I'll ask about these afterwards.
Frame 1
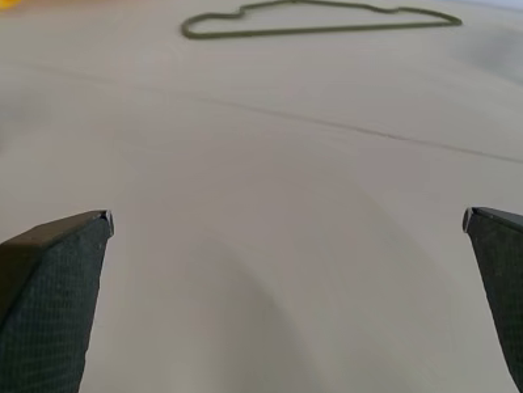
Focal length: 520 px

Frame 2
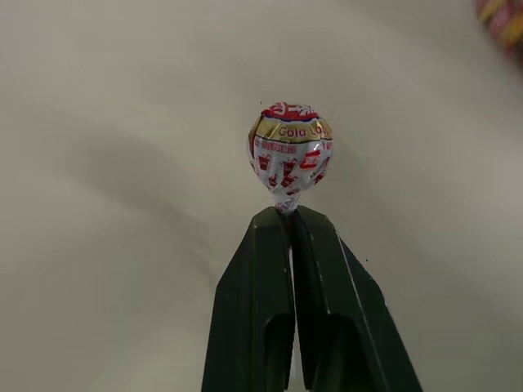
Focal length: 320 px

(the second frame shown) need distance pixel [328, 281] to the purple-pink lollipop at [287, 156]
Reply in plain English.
roughly 4cm
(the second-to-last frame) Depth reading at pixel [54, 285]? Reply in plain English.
Depth: 8cm.
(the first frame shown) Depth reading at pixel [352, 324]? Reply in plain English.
Estimated at 17cm.
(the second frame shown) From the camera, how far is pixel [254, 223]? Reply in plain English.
Approximately 9cm.
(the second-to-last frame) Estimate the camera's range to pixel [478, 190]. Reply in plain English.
About 25cm from the camera.
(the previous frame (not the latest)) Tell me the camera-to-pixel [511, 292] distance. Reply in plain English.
Approximately 9cm.
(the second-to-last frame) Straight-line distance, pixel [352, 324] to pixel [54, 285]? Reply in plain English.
I get 11cm.
